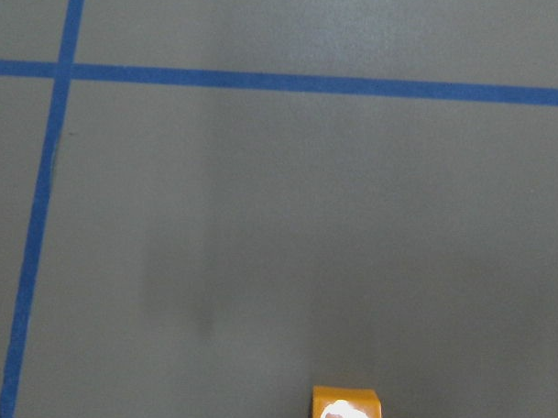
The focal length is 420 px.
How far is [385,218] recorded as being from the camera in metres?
0.227

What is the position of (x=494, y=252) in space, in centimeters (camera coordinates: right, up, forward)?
(11.2, -2.3, 22.2)

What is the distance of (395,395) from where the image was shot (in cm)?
21.6

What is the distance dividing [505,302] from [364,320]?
73 millimetres

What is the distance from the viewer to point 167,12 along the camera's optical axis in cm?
25.0

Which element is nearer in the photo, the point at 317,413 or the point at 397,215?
the point at 317,413

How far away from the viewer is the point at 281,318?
224 mm

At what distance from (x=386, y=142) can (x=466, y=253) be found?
7.2 centimetres

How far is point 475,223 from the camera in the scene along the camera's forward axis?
224 mm

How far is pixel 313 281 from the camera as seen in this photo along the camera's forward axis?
0.226 meters

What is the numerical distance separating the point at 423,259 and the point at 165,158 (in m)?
0.152

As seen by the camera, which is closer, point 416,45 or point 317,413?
point 317,413

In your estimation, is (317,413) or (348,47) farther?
(348,47)

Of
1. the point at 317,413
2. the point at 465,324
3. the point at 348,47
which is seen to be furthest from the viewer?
the point at 348,47

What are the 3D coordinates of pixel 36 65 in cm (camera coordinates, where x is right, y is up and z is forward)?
(-14.5, 8.6, 25.2)

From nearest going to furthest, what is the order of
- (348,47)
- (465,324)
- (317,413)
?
(317,413), (465,324), (348,47)

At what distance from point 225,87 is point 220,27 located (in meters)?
0.037

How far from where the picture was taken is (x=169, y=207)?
0.236 metres

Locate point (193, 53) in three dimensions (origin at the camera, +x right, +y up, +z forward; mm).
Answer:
(-50, 90, 246)

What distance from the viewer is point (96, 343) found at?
229mm

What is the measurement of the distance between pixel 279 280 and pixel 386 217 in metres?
0.066

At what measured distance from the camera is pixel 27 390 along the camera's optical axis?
22.8 cm

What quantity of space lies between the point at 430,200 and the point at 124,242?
0.553ft
